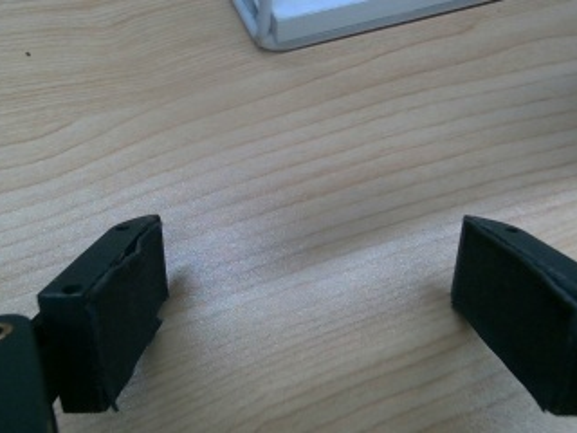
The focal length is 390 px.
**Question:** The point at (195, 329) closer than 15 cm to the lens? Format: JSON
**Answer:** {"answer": true}

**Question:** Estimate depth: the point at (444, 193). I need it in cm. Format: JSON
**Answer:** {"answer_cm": 12.2}

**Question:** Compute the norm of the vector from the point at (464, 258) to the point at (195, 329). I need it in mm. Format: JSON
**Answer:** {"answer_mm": 66}

